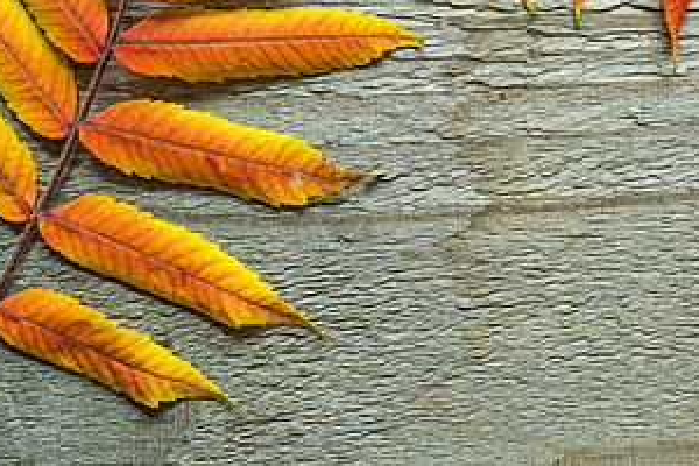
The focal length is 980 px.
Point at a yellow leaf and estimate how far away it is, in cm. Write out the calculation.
Position in the image: (164, 262)
Edges: (47, 213), (315, 327)
Size in the image = √((315 - 47)² + (327 - 213)²) = 291 px
Physical size ≈ 8.0 cm
Depth = focal length · physical size / size in the image = 980 · 8.0 / 291 = 26.9 cm
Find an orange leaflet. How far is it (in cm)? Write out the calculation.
Position in the image: (257, 43)
Edges: (115, 50), (418, 38)
Size in the image = √((418 - 115)² + (50 - 38)²) = 303 px
Physical size ≈ 8.4 cm
Depth = focal length · physical size / size in the image = 980 · 8.4 / 303 = 27.2 cm
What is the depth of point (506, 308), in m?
0.282
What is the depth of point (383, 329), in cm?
28.1
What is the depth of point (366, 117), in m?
0.282
